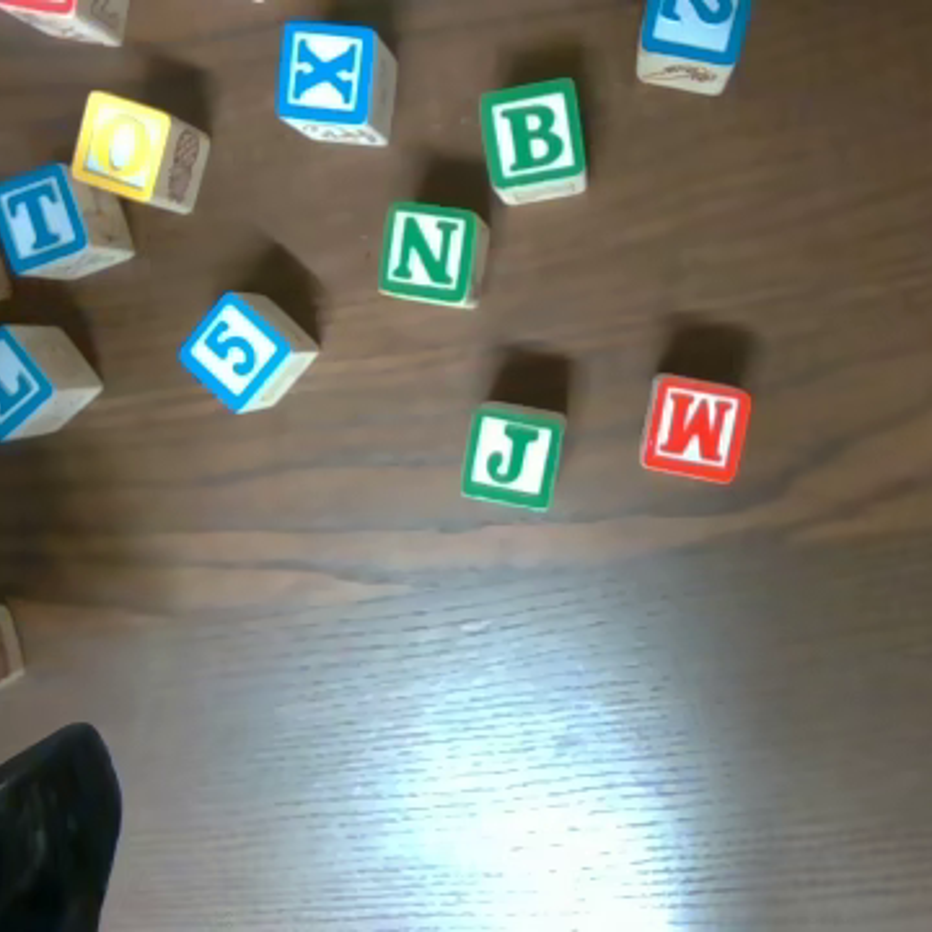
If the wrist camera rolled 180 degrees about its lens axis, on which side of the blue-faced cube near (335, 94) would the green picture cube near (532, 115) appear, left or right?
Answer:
Left.
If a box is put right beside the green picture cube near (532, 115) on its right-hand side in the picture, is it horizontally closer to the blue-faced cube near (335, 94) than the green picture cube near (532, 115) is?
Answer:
No.
